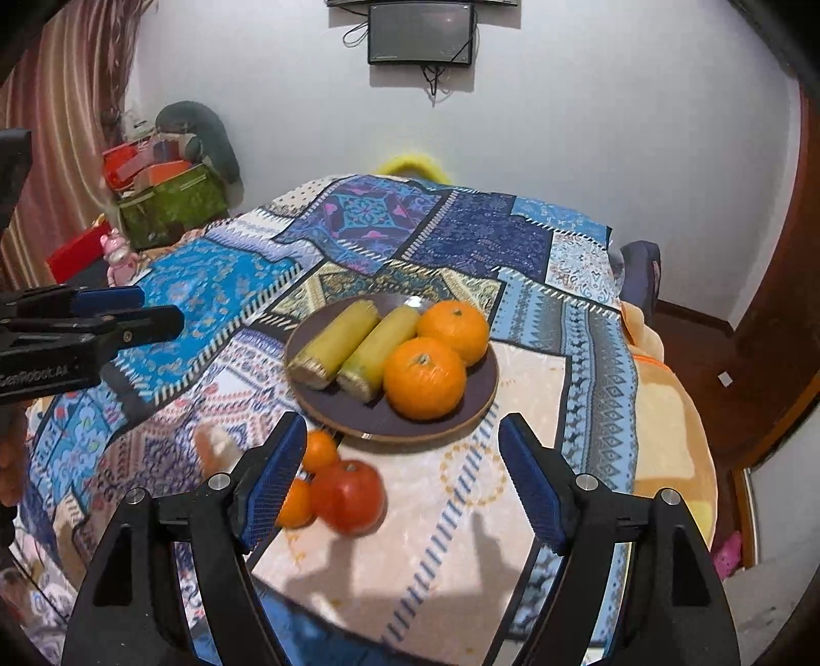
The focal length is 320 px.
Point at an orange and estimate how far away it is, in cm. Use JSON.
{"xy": [425, 375], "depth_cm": 22.2}
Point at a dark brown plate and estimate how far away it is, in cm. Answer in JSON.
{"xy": [374, 419], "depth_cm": 23.9}
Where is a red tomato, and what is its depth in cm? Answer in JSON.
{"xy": [348, 498], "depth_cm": 16.8}
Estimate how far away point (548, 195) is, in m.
1.13
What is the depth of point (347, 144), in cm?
116.2
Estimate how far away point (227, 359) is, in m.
0.29
